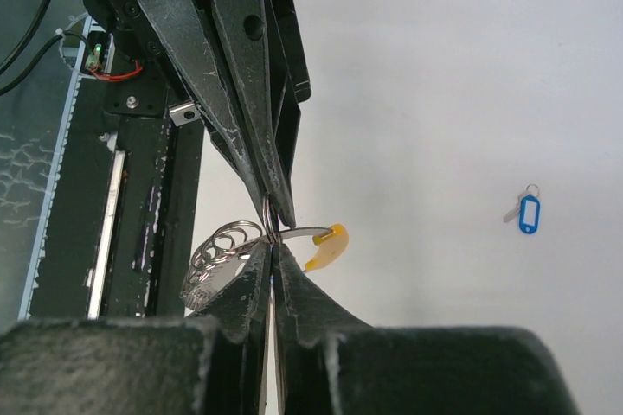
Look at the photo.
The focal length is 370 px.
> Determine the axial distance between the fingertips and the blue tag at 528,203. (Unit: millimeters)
203mm
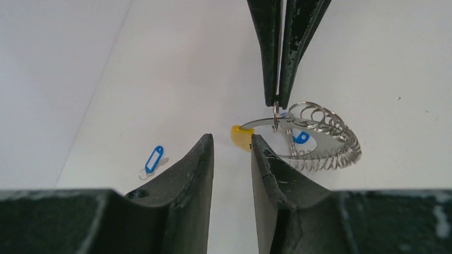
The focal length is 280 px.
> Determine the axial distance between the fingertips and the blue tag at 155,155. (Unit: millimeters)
151mm
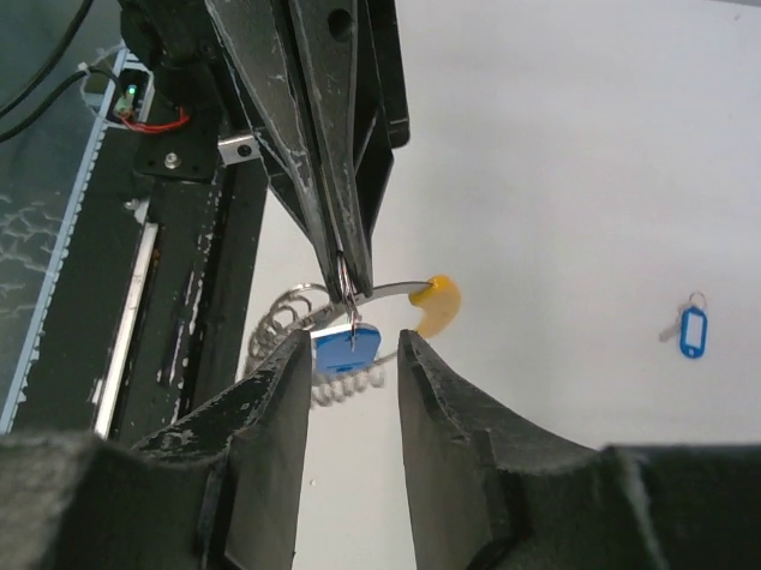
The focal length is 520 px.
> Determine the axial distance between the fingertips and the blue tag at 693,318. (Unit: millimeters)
186mm
